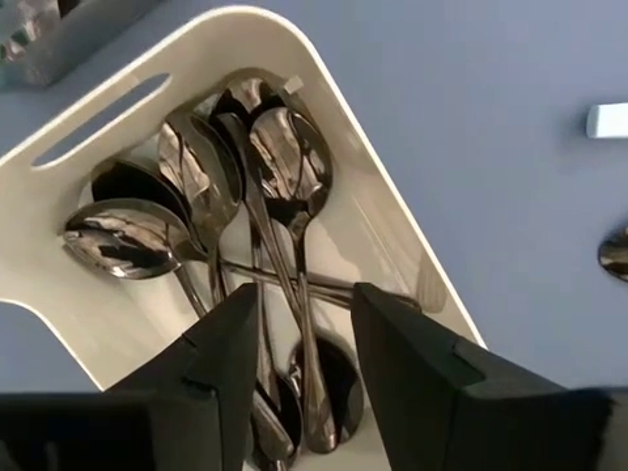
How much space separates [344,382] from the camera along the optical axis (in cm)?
21.5

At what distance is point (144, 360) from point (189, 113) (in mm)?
113

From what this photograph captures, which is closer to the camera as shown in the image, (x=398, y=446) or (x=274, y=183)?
(x=398, y=446)

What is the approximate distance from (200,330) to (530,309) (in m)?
0.20

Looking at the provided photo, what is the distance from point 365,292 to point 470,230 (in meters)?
0.13

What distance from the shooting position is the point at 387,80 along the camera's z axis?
0.20 meters

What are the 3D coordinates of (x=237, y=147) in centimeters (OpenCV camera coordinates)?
(-3.2, -3.7, 17.6)

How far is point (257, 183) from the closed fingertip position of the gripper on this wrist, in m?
0.09

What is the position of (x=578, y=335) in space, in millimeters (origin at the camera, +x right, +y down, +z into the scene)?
(136, 52, 231)

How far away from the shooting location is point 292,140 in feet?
0.56

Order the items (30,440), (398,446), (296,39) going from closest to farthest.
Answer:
(30,440) → (398,446) → (296,39)

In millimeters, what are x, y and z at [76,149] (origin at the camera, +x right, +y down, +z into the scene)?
(-86, -31, 146)

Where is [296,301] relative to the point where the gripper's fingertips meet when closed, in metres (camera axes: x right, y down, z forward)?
(-0.010, 0.014, 0.099)

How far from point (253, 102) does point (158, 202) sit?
61 millimetres

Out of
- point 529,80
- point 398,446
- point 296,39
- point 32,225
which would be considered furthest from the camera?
point 529,80

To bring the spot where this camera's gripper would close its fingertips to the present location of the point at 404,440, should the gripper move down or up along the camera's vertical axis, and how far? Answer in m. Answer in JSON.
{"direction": "down", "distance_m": 0.019}

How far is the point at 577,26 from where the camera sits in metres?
0.20

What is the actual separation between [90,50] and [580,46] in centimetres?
21.5

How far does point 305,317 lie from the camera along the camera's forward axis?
20.9cm

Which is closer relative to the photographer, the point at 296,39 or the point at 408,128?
the point at 296,39

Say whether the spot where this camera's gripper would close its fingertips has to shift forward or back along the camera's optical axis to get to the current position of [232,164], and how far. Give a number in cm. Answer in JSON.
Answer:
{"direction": "forward", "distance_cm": 6.5}

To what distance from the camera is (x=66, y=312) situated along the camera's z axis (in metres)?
0.16

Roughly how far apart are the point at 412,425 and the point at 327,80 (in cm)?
8.7

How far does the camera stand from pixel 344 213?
0.669 ft

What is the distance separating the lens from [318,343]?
215 millimetres

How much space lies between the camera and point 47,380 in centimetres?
22.1

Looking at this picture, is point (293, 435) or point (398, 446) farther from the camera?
point (293, 435)
